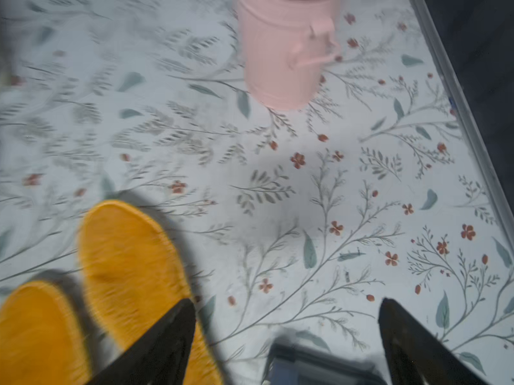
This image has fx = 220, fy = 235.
Tell me the sideways offset of the fuzzy yellow-orange insole at 135,282 relative to the end effector. (in millimeters) A rough figure will do.
Answer: To line the gripper up with the fuzzy yellow-orange insole at 135,282, it needs to move 138 mm left.
how far do the fingers have to go forward to get to the fuzzy yellow-orange insole at 135,282
(in millimeters) A rough figure will do.
Answer: In the gripper's forward direction, the gap from the tips to the fuzzy yellow-orange insole at 135,282 measures 73 mm.
